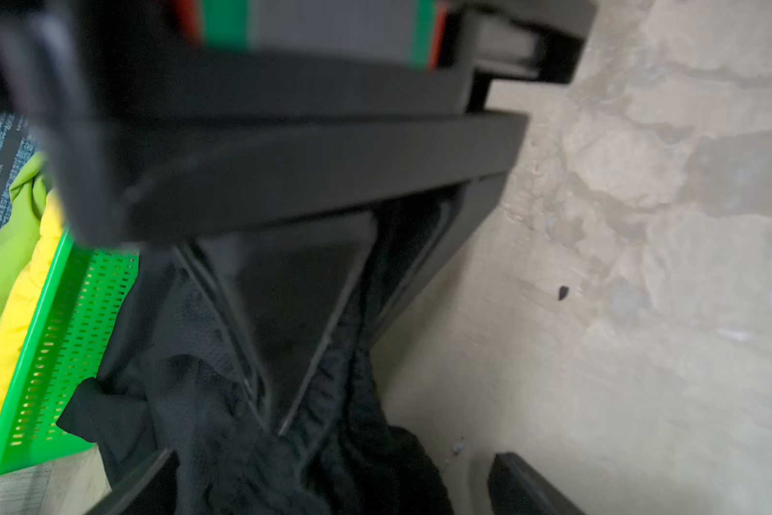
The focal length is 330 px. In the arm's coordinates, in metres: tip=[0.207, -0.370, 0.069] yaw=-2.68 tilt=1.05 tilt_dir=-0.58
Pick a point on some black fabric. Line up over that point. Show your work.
Black fabric: pixel (322, 503)
Spot straight below the gripper: (345, 469)
Gap right in the picture ≈ 0.007 m (measured parallel to the ground, though from here the point appears left of the landing spot)
Gap up in the picture ≈ -0.004 m
Picture right, in the arm's axes = (cos(yaw), sin(yaw)) = (cos(-2.68), sin(-2.68)) = (-0.895, -0.445)
Picture up, in the arm's axes = (-sin(yaw), cos(yaw)) = (0.445, -0.895)
Move = gap right × picture right + gap up × picture up = 0.007 × (-0.895, -0.445) + (-0.004) × (0.445, -0.895) = (-0.008, 0.000) m
New position = tip + move = (0.207, -0.370) + (-0.008, 0.000) = (0.199, -0.370) m
Distance to move = √((-0.008)² + 0.000²) = 0.008 m
Lined up before moving (within 0.02 m)? 0.008 < 0.02, so yes
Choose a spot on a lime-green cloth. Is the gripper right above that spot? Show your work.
Lime-green cloth: pixel (18, 235)
Spot straight below the gripper: (345, 469)
Gap right in the picture ≈ -0.376 m
Gap up in the picture ≈ 0.182 m
Picture right, in the arm's axes = (cos(yaw), sin(yaw)) = (cos(-2.68), sin(-2.68)) = (-0.895, -0.445)
Picture up, in the arm's axes = (-sin(yaw), cos(yaw)) = (0.445, -0.895)
Move = gap right × picture right + gap up × picture up = -0.376 × (-0.895, -0.445) + 0.182 × (0.445, -0.895) = (0.418, 0.004) m
New position = tip + move = (0.207, -0.370) + (0.418, 0.004) = (0.625, -0.366) m
Distance to move = √(0.418² + 0.004²) = 0.418 m
Lined up (within 0.02 m)? 0.418 ≥ 0.02, so no
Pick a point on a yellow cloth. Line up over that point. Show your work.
Yellow cloth: pixel (5, 349)
Spot straight below the gripper: (345, 469)
Gap right in the picture ≈ -0.349 m
Gap up in the picture ≈ 0.071 m
Picture right, in the arm's axes = (cos(yaw), sin(yaw)) = (cos(-2.68), sin(-2.68)) = (-0.895, -0.445)
Picture up, in the arm's axes = (-sin(yaw), cos(yaw)) = (0.445, -0.895)
Move = gap right × picture right + gap up × picture up = -0.349 × (-0.895, -0.445) + 0.071 × (0.445, -0.895) = (0.344, 0.092) m
New position = tip + move = (0.207, -0.370) + (0.344, 0.092) = (0.551, -0.278) m
Distance to move = √(0.344² + 0.092²) = 0.356 m
Lined up before moving (within 0.02 m)? 0.356 ≥ 0.02, so no
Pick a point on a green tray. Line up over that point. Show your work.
Green tray: pixel (89, 280)
Spot straight below the gripper: (345, 469)
Gap right in the picture ≈ -0.306 m
Gap up in the picture ≈ 0.132 m
Picture right, in the arm's axes = (cos(yaw), sin(yaw)) = (cos(-2.68), sin(-2.68)) = (-0.895, -0.445)
Picture up, in the arm's axes = (-sin(yaw), cos(yaw)) = (0.445, -0.895)
Move = gap right × picture right + gap up × picture up = -0.306 × (-0.895, -0.445) + 0.132 × (0.445, -0.895) = (0.333, 0.018) m
New position = tip + move = (0.207, -0.370) + (0.333, 0.018) = (0.540, -0.352) m
Distance to move = √(0.333² + 0.018²) = 0.333 m
Lined up before moving (within 0.02 m)? 0.333 ≥ 0.02, so no
